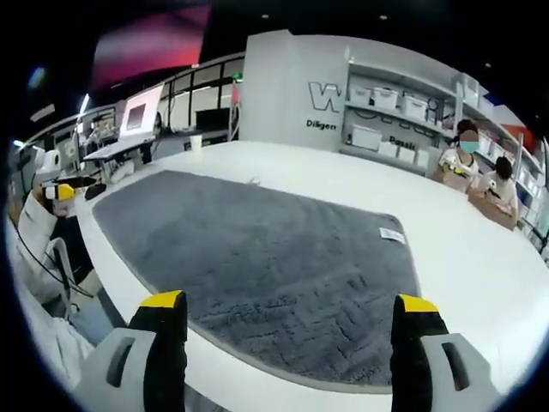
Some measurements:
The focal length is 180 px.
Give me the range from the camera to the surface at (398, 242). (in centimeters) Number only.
27.0

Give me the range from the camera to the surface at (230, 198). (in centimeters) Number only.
37.0

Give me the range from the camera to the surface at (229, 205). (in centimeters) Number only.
34.3

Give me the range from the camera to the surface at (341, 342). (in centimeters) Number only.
12.9

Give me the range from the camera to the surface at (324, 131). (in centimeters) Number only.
253.2

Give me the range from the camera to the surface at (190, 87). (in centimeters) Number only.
331.6

